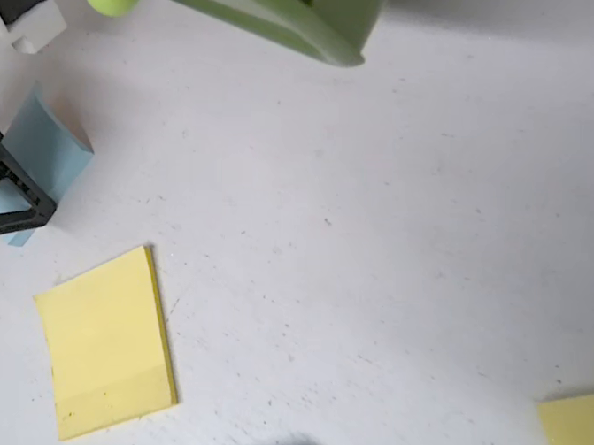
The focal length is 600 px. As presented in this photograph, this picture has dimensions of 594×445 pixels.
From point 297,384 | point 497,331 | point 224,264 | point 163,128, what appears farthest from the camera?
point 163,128

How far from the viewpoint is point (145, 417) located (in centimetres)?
28.6

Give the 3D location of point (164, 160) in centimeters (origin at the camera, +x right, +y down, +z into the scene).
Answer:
(-7.2, -3.1, 31.4)

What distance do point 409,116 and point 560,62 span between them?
0.053 metres

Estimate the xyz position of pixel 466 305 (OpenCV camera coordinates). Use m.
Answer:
(0.057, 0.028, 0.242)

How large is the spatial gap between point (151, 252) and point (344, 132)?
0.367ft

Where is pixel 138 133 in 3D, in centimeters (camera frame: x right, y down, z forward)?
(-9.0, -4.7, 32.6)

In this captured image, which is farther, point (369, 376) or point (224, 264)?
point (224, 264)

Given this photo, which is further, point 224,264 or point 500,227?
point 224,264

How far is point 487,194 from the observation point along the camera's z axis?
9.74 inches

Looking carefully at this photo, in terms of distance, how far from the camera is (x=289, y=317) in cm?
26.8

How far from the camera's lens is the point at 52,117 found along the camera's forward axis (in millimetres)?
355

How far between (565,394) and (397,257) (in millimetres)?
67

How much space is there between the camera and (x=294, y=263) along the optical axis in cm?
27.2

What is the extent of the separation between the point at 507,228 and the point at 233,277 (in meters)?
0.112

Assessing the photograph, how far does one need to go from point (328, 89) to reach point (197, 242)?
0.091m

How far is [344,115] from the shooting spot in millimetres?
277

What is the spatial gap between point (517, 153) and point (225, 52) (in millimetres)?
145

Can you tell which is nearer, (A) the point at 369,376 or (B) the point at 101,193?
(A) the point at 369,376

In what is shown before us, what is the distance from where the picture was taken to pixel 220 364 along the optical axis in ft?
0.904

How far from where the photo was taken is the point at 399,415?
0.793 ft

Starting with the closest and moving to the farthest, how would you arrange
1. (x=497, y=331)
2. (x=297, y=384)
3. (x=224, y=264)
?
(x=497, y=331) → (x=297, y=384) → (x=224, y=264)

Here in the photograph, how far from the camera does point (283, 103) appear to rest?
0.291 metres
